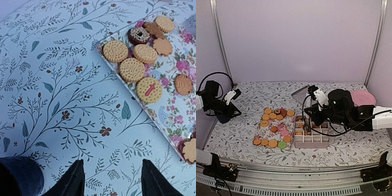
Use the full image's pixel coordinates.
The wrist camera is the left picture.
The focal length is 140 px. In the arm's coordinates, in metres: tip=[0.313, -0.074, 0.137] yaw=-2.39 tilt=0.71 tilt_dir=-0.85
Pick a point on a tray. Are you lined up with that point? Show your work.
Tray: at (179, 110)
Spot straight below the gripper: (111, 147)
Error right in the picture ~ 0.127 m
Error up in the picture ~ 0.062 m
Picture right, in the arm's axes = (cos(yaw), sin(yaw)) = (cos(-2.39), sin(-2.39)) = (-0.731, -0.683)
Picture up, in the arm's axes = (-sin(yaw), cos(yaw)) = (0.683, -0.731)
Move = error right * picture right + error up * picture up = 0.127 * (-0.731, -0.683) + 0.062 * (0.683, -0.731) = (-0.050, -0.132) m
Target = tip + move = (0.313, -0.074) + (-0.050, -0.132) = (0.263, -0.206) m
Distance to move = sqrt((-0.050)**2 + (-0.132)**2) = 0.141 m
Lined up (within 0.02 m)? 0.141 >= 0.02, so no
